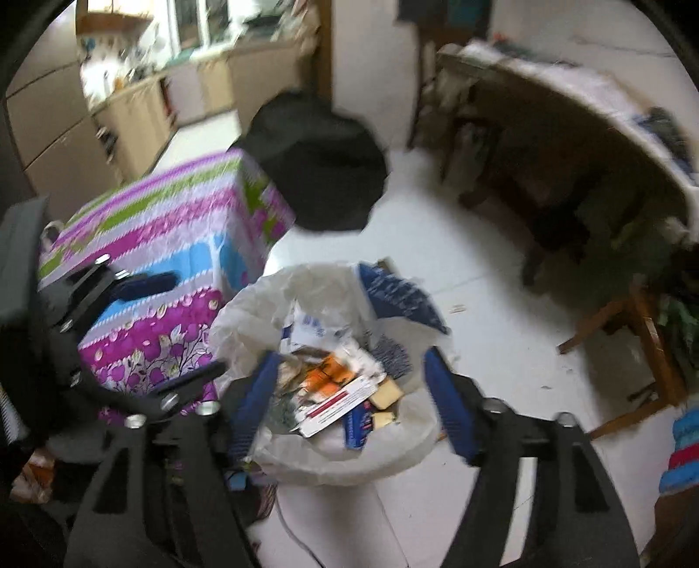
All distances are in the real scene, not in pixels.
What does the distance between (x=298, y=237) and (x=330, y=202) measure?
211 mm

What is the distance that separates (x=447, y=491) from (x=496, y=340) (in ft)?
1.666

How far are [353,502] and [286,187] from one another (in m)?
1.129

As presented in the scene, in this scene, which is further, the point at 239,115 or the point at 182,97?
the point at 182,97

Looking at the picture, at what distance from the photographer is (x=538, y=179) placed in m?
0.883

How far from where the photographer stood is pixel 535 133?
526 millimetres

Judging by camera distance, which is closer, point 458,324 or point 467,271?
point 458,324

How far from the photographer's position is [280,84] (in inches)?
49.36

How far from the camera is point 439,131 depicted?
1549 millimetres

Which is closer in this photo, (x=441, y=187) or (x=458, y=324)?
(x=458, y=324)

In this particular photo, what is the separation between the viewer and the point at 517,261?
3.314 ft

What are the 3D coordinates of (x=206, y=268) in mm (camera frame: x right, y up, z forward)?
(-176, 23, 287)

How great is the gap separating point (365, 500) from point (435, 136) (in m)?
1.985

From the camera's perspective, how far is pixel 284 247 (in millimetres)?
1022

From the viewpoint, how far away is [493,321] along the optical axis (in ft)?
2.748

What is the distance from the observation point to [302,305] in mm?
345

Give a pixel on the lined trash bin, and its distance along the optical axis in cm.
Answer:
(245, 323), 26.4 cm

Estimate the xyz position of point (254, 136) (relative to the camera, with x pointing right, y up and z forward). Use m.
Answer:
(-0.508, 0.785, 1.159)
